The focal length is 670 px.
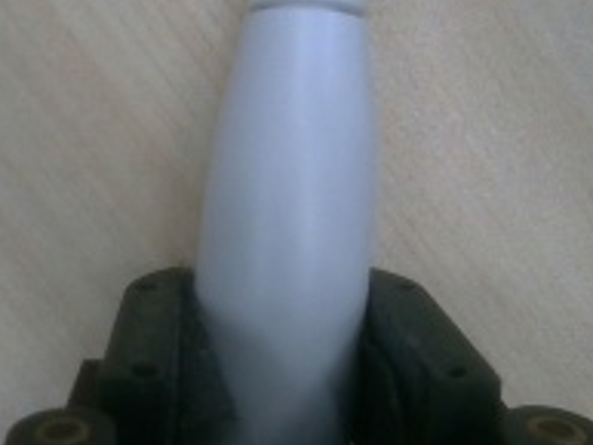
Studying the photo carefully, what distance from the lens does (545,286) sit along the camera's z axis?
0.386ft

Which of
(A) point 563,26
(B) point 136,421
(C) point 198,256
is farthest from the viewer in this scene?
(A) point 563,26

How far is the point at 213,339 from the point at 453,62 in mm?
58

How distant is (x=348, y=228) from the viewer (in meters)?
0.08

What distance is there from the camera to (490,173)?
0.373ft

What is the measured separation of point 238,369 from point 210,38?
5.2cm

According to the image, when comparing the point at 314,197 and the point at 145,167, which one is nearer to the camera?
the point at 314,197

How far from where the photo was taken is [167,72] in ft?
0.34

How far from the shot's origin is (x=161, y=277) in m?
0.10

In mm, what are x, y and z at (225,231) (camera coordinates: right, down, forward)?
(-9, 1, 82)

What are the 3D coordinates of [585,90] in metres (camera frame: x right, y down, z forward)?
(0.045, -0.020, 0.114)

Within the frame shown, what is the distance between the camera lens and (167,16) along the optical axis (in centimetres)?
10.2

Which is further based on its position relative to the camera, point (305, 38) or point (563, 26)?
point (563, 26)

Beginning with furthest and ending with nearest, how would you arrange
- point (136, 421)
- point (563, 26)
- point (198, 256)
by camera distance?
1. point (563, 26)
2. point (198, 256)
3. point (136, 421)

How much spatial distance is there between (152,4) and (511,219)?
0.219ft

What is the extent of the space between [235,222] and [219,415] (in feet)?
0.08

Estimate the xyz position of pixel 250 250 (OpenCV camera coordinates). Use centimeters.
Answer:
(-0.6, 0.3, 8.1)

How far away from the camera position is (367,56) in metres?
0.10

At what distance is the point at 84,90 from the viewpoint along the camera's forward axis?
4.01 inches

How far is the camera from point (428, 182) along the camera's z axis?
0.11 meters

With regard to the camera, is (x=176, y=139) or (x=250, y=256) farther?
(x=176, y=139)

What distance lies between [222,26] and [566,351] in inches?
3.12
